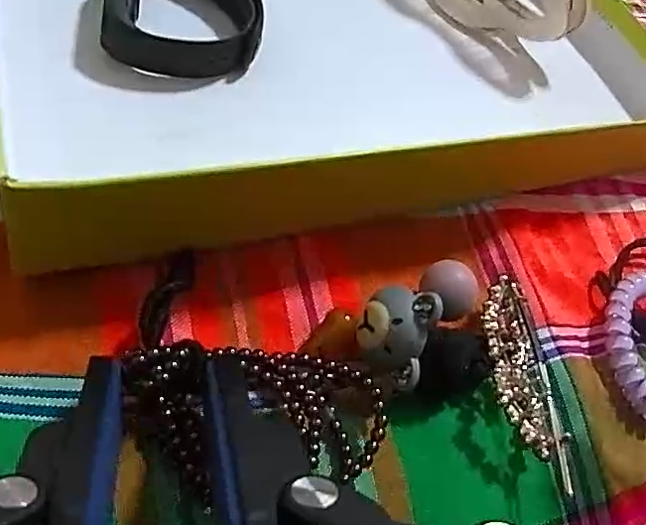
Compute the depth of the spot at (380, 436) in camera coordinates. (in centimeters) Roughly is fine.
around 14 cm
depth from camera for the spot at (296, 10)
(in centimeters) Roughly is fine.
around 22 cm
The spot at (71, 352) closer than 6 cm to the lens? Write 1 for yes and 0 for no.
0
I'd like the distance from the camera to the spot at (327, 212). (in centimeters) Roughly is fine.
around 16 cm
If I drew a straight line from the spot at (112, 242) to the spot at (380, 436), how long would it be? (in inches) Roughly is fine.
around 3 in
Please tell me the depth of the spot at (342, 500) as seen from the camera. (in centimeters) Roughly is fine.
around 8 cm
